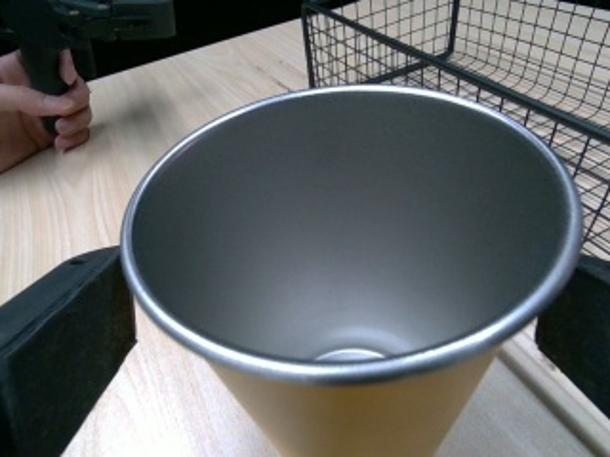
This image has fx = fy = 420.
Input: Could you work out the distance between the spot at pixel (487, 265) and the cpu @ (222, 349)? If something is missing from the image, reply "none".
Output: none
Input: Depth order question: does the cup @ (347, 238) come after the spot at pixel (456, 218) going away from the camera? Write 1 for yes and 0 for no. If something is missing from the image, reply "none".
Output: 1
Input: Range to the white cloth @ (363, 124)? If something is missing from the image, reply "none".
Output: none
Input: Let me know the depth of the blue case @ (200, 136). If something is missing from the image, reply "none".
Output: none
